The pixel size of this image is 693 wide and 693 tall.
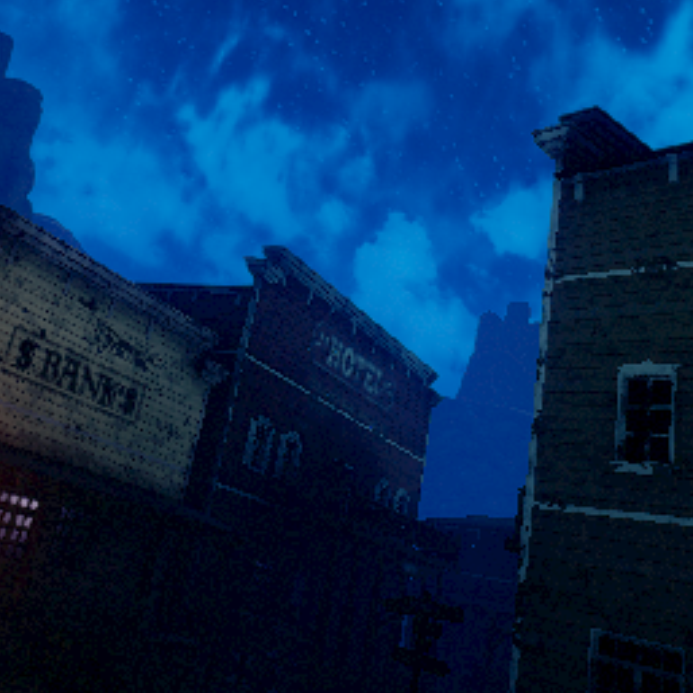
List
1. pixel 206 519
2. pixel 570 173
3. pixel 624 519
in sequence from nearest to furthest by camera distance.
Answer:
1. pixel 624 519
2. pixel 570 173
3. pixel 206 519

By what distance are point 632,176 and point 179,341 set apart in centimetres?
1337

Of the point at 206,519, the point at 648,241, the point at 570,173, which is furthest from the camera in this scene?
the point at 206,519

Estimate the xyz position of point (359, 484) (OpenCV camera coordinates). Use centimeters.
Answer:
(31, 513, 3567)

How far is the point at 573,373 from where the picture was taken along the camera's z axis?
15.8 metres

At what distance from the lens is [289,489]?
3082cm

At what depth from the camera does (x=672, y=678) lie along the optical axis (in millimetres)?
13475

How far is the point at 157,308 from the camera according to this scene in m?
23.1

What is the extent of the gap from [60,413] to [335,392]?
47.0 ft

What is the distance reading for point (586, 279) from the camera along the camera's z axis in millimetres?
16166

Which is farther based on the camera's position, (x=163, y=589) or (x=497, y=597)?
(x=497, y=597)

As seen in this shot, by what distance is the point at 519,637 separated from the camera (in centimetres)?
1520

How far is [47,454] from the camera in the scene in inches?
802

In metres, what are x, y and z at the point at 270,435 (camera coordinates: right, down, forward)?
(-2.63, 2.79, 29.43)

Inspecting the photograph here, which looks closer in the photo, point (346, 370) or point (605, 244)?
point (605, 244)

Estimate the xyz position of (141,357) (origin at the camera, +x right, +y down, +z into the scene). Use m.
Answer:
(-5.57, 0.25, 23.13)

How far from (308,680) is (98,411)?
10.7m

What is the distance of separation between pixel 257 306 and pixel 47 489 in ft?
38.9

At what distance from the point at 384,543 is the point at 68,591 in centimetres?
1148

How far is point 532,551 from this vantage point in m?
15.5

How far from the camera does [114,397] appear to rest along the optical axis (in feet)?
73.2

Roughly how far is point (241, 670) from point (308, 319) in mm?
11364

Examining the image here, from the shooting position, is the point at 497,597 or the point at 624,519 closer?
the point at 624,519
